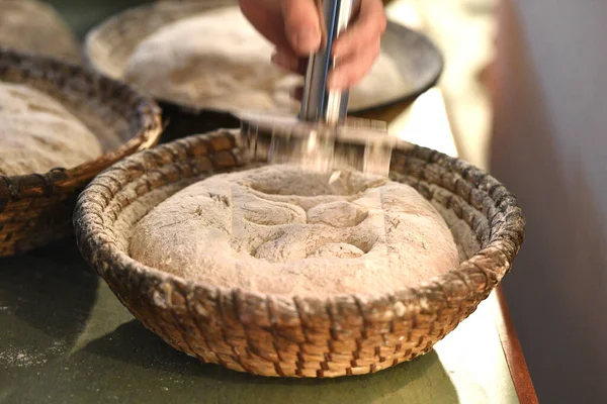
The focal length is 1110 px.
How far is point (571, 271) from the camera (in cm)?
91.6
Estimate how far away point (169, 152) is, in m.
0.89
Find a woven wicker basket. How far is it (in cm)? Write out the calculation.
Position in the image: (295, 318)
Edge pixels: (83, 255), (499, 279)
Span in pixels = sqrt((499 - 83)^2 + (279 - 255)^2) = 417 px
Real span ≈ 26.5 cm
Depth = focal length * real span / span in pixels = 1110 * 26.5 / 417 = 70.5 cm
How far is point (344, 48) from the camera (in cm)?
77.9
